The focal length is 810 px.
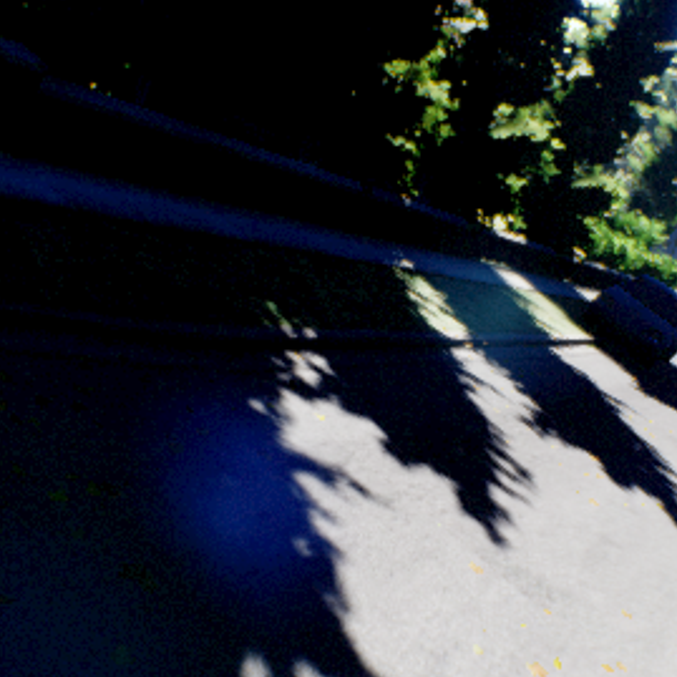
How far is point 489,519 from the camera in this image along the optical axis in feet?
20.4

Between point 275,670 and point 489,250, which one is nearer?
point 275,670

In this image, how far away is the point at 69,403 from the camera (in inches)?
188

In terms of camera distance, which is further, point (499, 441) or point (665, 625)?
point (499, 441)

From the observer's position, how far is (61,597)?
3376 mm

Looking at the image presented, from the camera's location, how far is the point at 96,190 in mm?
8584

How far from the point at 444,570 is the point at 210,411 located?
1910mm

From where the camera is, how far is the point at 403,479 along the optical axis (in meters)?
6.14

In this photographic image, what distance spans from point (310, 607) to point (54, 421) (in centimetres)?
175

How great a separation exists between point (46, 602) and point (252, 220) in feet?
26.2

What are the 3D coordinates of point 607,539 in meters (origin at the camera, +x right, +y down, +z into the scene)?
(2.47, 1.87, 7.08)

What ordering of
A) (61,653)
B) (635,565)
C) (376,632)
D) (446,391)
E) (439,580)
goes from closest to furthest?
(61,653), (376,632), (439,580), (635,565), (446,391)

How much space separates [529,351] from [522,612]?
823cm

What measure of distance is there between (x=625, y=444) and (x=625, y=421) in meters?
1.34

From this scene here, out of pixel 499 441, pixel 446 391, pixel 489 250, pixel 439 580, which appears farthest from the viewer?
pixel 489 250

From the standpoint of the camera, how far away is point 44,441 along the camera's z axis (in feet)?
14.2

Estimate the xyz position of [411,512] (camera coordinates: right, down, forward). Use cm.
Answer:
(54, 128, 570)

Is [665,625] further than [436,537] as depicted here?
Yes

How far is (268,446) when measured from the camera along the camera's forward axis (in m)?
5.53

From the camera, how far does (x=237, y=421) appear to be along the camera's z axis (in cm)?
565

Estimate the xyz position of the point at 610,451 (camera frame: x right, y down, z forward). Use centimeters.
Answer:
(345, 147, 985)

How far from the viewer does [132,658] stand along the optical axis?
3.25 m

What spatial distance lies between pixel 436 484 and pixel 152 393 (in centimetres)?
238
